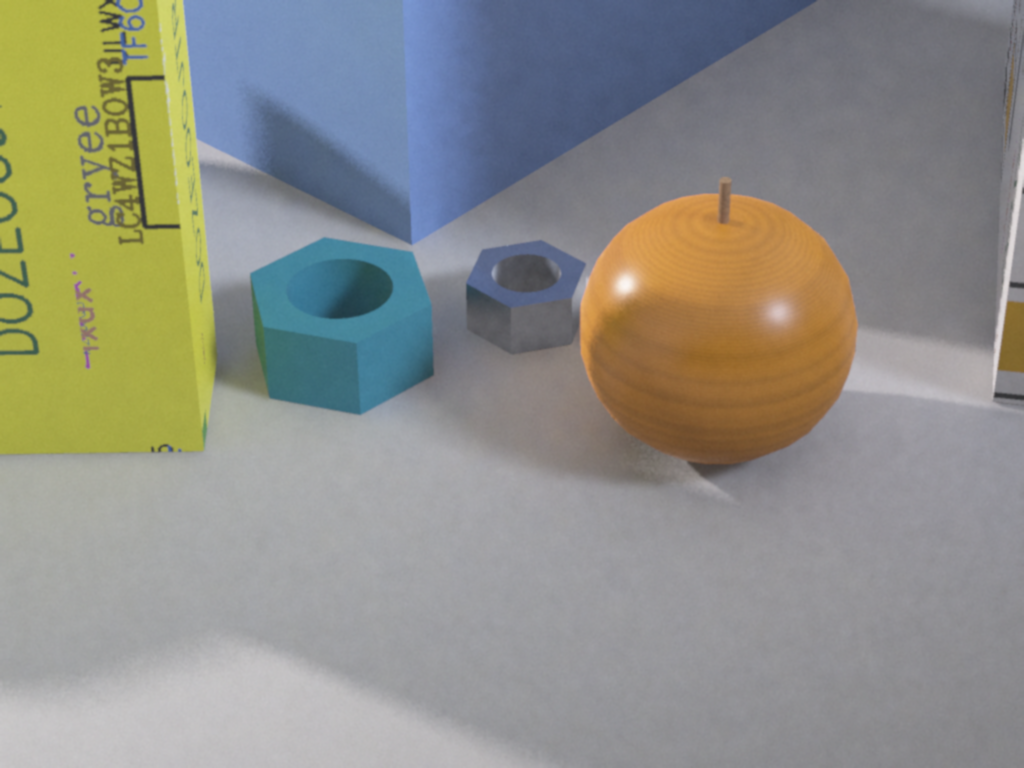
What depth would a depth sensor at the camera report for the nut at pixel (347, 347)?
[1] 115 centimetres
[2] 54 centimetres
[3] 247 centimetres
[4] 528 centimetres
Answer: [2] 54 centimetres
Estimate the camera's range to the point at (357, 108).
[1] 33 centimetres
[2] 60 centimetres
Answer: [2] 60 centimetres
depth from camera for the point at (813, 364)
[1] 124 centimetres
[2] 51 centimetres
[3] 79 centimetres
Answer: [2] 51 centimetres
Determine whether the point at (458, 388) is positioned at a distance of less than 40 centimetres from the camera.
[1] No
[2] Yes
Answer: [1] No
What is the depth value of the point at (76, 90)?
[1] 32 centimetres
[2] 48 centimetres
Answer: [2] 48 centimetres
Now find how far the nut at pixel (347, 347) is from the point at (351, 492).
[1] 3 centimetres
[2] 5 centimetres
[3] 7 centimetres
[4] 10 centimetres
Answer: [1] 3 centimetres
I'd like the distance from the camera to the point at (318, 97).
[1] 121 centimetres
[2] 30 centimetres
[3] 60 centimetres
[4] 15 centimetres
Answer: [3] 60 centimetres
